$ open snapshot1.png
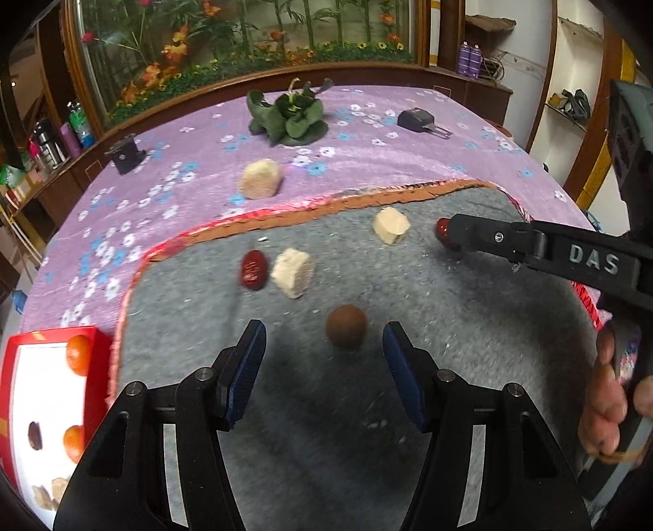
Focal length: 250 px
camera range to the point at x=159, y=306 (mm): 164
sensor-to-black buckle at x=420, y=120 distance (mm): 317
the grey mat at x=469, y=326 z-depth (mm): 146
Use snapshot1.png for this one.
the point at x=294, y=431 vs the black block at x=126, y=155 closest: point at x=294, y=431
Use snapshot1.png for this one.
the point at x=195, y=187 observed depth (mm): 270
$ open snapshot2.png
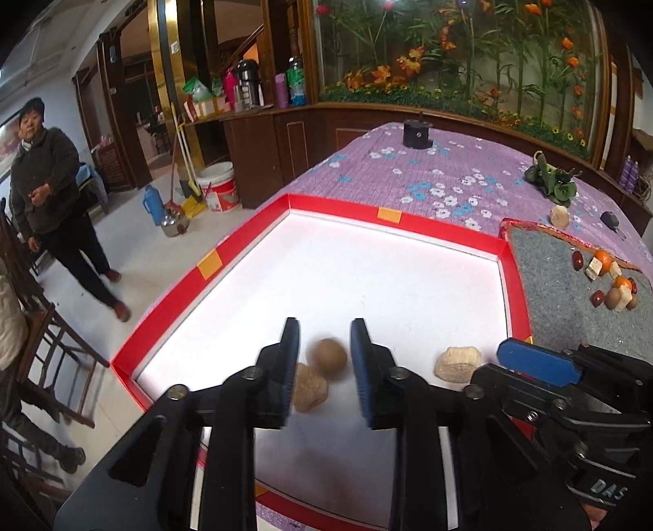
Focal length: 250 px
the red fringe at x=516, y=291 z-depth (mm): 169
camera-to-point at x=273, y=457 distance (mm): 110
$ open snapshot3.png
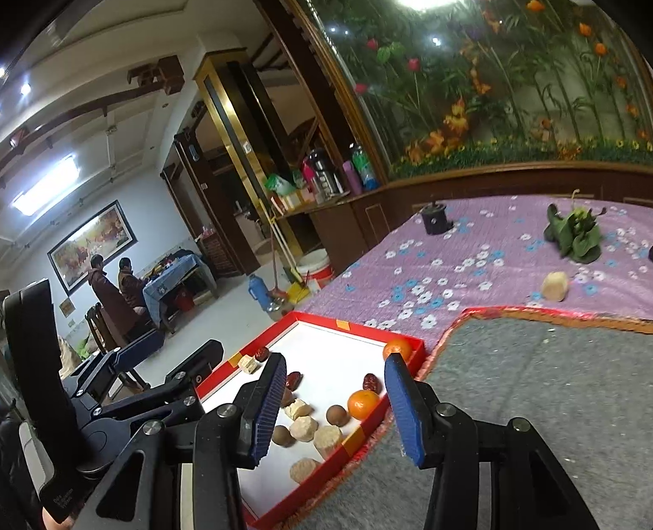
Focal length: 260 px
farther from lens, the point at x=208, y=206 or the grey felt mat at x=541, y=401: point at x=208, y=206
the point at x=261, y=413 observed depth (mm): 76
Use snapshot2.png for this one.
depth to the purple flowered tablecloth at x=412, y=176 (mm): 387
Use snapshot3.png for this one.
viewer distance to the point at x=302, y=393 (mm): 300
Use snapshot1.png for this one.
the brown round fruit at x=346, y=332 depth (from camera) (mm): 131
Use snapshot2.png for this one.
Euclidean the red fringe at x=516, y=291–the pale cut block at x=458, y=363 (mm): 103
